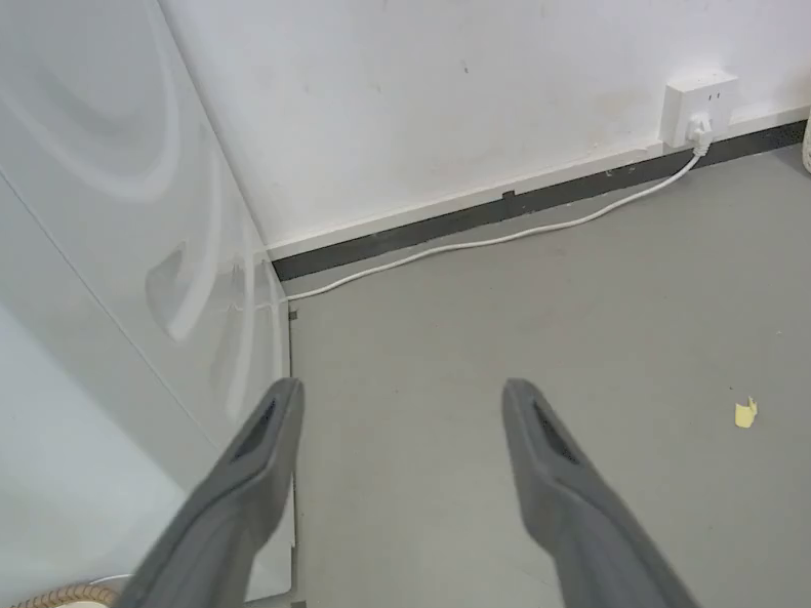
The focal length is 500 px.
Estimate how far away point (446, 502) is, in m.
0.534
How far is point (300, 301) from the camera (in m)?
0.825
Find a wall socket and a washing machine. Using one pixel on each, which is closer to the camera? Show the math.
Wall socket: pixel (702, 93), depth ≈ 71.6 cm
Washing machine: pixel (9, 300), depth ≈ 21.3 cm
Compare the depths: 21.3 < 71.6
Closer: washing machine
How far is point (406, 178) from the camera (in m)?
0.761
